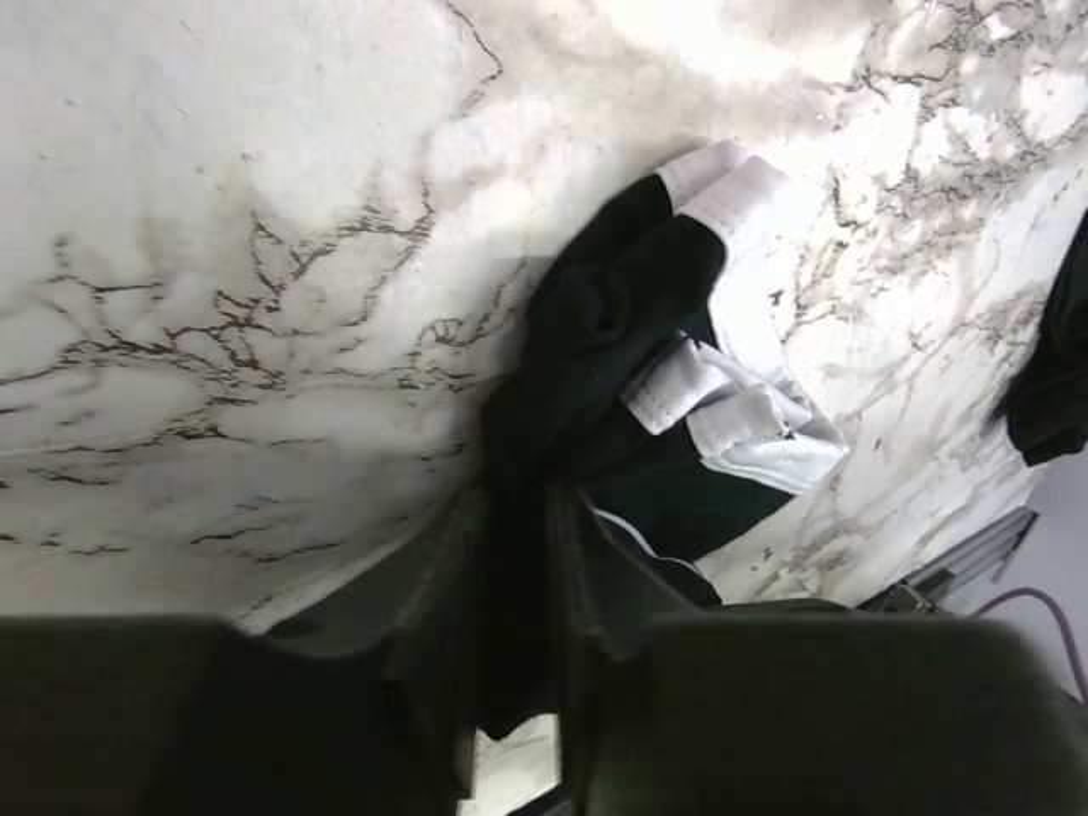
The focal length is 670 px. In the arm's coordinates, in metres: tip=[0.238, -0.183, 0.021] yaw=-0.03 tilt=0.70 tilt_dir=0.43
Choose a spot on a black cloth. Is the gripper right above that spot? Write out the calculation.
Black cloth: pixel (1044, 403)
Spot straight below the gripper: (519, 500)
Offset right in the picture: about 0.373 m
Offset up in the picture: about -0.112 m (measured in the arm's xy plane; from this camera angle, the point appears above the landing spot)
Picture right, in the arm's axes = (cos(yaw), sin(yaw)) = (cos(-0.03), sin(-0.03)) = (1.000, -0.030)
Picture up, in the arm's axes = (-sin(yaw), cos(yaw)) = (0.030, 1.000)
Move = offset right * picture right + offset up * picture up = 0.373 * (1.000, -0.030) + (-0.112) * (0.030, 1.000) = (0.370, -0.123) m
New position = tip + move = (0.238, -0.183) + (0.370, -0.123) = (0.608, -0.306) m
Distance to move = sqrt(0.370^2 + (-0.123)^2) = 0.390 m
Lined up (within 0.02 m)? 0.390 >= 0.02, so no
